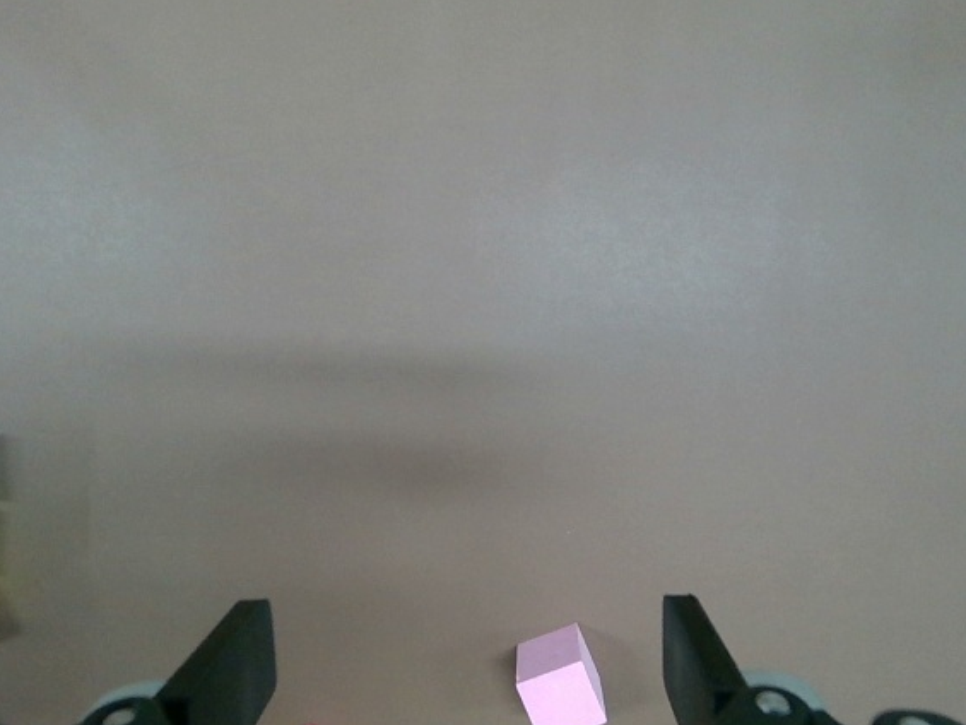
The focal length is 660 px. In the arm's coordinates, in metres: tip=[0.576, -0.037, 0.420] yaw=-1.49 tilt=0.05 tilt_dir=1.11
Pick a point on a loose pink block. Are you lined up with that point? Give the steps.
Loose pink block: at (559, 686)
Where the gripper would land: (517, 386)
Gap right in the picture ≈ 0.034 m
Gap up in the picture ≈ -0.244 m
Picture right, in the arm's axes = (cos(yaw), sin(yaw)) = (cos(-1.49), sin(-1.49)) = (0.081, -0.997)
Picture up, in the arm's axes = (-sin(yaw), cos(yaw)) = (0.997, 0.081)
Move = gap right × picture right + gap up × picture up = 0.034 × (0.081, -0.997) + (-0.244) × (0.997, 0.081) = (-0.241, -0.054) m
Target = tip + move = (0.576, -0.037) + (-0.241, -0.054) = (0.335, -0.091) m
Distance to move = √((-0.241)² + (-0.054)²) = 0.247 m
Lined up (within 0.02 m)? 0.247 ≥ 0.02, so no
